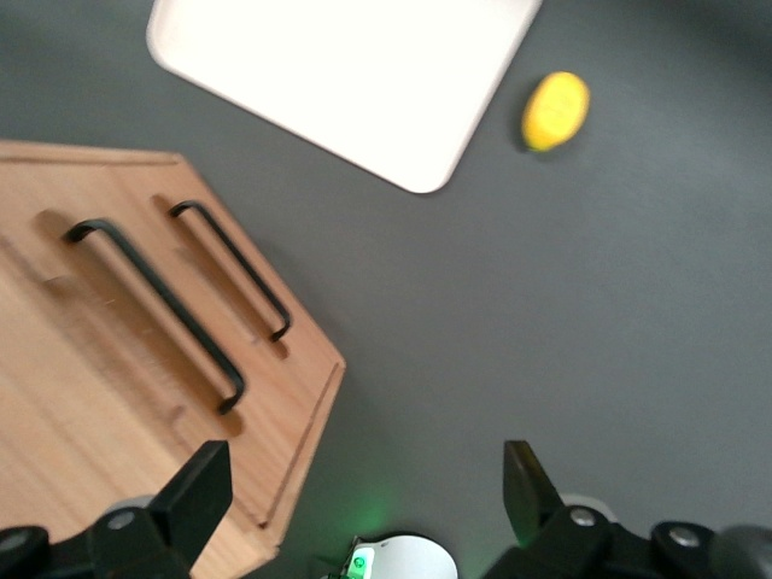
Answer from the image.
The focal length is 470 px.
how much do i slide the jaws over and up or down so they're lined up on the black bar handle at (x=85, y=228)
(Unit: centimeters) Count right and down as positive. (-20, -7)
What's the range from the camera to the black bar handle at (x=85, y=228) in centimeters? 31
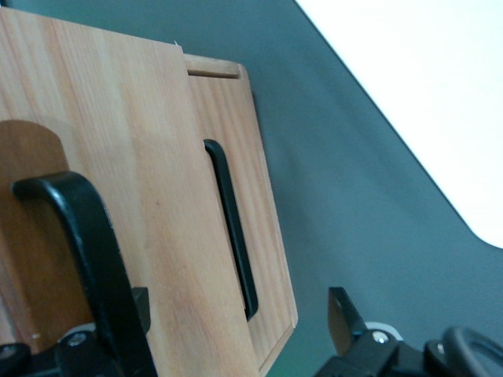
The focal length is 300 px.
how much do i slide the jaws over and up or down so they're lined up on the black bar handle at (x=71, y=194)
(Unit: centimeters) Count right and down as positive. (-5, -6)
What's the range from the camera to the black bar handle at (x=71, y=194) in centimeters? 10
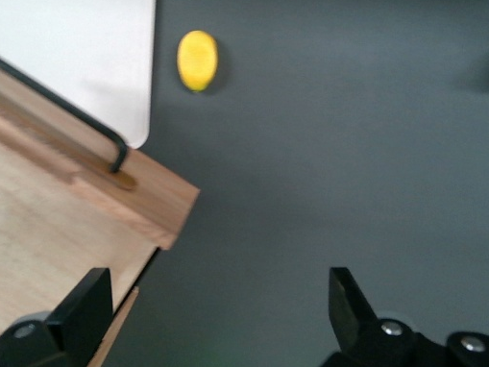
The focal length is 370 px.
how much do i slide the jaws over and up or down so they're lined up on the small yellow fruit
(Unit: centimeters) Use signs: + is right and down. (-5, -14)
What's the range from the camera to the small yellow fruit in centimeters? 52
